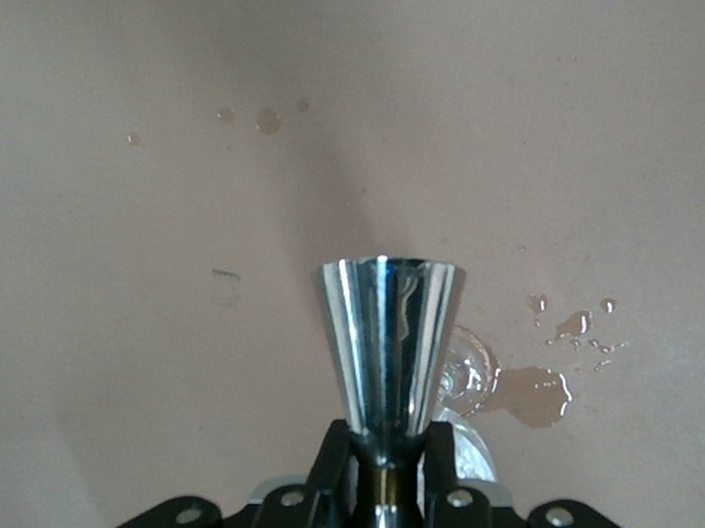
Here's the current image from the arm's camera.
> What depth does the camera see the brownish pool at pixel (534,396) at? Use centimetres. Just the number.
39.0
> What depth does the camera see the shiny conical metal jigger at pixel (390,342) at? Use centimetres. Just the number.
13.4
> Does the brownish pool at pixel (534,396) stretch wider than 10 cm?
No
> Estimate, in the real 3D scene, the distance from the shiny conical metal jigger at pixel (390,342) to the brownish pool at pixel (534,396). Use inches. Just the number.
11.0
